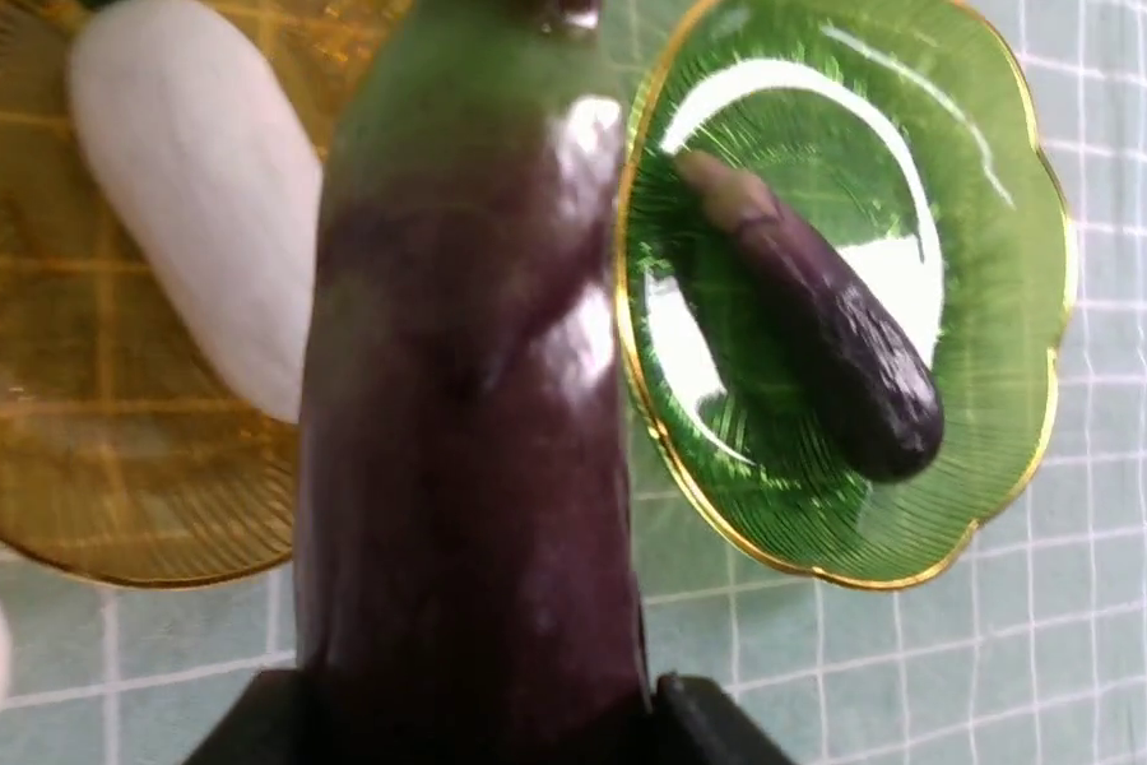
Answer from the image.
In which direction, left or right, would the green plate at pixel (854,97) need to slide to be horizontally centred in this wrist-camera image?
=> left
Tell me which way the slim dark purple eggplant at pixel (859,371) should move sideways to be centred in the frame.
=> left
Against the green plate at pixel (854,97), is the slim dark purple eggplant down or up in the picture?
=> down
